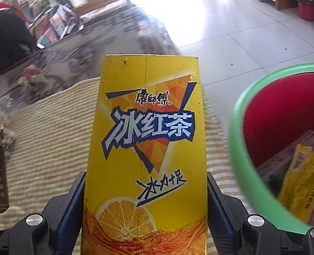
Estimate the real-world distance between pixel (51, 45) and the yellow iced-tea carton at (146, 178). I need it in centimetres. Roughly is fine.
84 centimetres

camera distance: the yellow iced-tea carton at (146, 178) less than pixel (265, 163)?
Yes

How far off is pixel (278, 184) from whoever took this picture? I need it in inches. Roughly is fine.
12 inches

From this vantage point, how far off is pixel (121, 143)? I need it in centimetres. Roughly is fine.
10 centimetres

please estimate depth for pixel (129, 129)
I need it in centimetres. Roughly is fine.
11 centimetres

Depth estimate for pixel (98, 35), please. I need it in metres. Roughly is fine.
0.65 metres

